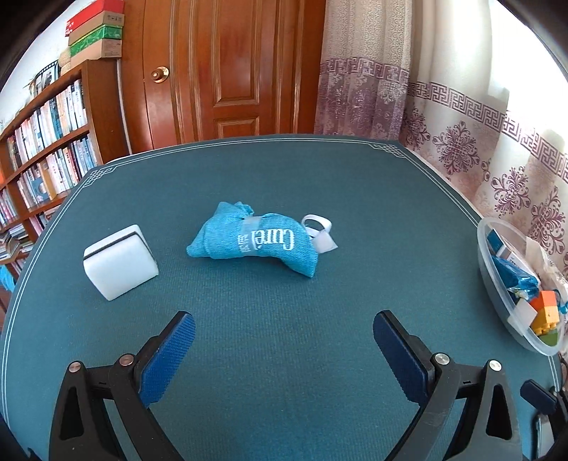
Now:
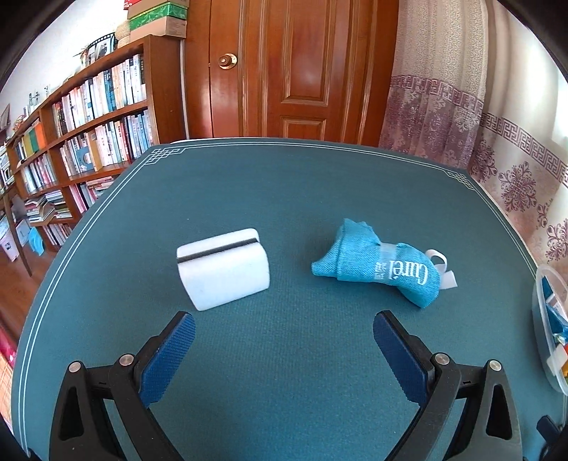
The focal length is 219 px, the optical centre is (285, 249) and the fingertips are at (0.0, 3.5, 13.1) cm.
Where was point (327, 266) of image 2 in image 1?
[197, 247]
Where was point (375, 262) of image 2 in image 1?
[236, 235]
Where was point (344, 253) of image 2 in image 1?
[208, 231]
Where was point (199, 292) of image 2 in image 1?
[101, 283]
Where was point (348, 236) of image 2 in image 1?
[215, 216]
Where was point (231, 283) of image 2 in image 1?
[122, 273]
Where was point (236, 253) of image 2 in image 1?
[120, 246]
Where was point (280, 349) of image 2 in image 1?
[165, 326]
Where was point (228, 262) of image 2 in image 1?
[115, 254]
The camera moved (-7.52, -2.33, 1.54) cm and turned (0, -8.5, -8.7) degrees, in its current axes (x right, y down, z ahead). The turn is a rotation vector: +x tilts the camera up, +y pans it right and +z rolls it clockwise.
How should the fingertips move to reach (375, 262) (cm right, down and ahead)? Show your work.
Match in image 1: (236, 235)
Lens distortion: small
With the camera's turn undone = (236, 235) rotated by (0, 8.5, 8.7) degrees = (272, 231)
Shift in x = 272 − 375 = -103 px
Pixels from centre = 272 − 285 = -13 px
Depth = (focal length × move right − pixels from centre × move ahead) ÷ shift = (219 × (-7.52) − (-13) × 1.54) ÷ (-103) = (-1646.88 − (-20.02)) ÷ (-103) = -1626.86 ÷ (-103) = 15.8 cm
Right of the camera ≈ 6.9 cm
Down from the camera ≈ 1.0 cm
Offset = (right, down, depth) − fingertips = (6.9, 1.0, 15.8) − (0.0, 3.5, 13.1) = (6.9, -2.5, 2.7) cm
Between the fingers? no
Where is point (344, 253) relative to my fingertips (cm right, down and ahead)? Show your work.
Match in image 1: (208, 231)
Lens distortion: small
With the camera's turn undone = (208, 231) rotated by (0, 8.5, 8.7) degrees = (246, 223)
Shift in x = 246 − 344 = -98 px
Pixels from centre = 246 − 285 = -39 px
Depth = (focal length × move right − pixels from centre × move ahead) ÷ shift = (219 × (-7.52) − (-39) × 1.54) ÷ (-98) = (-1646.88 − (-60.06)) ÷ (-98) = -1586.82 ÷ (-98) = 16.2 cm
Right of the camera = (x − centre x) × depth ÷ focal length = (344 − 285) × 16.2 ÷ 219 = 4.4 cm
Down from the camera = (y − centre y) × depth ÷ focal length = (253 − 249) × 16.2 ÷ 219 = 0.3 cm
Offset = (right, down, depth) − fingertips = (4.4, 0.3, 16.2) − (0.0, 3.5, 13.1) = (4.4, -3.2, 3.1) cm
Between the fingers? no
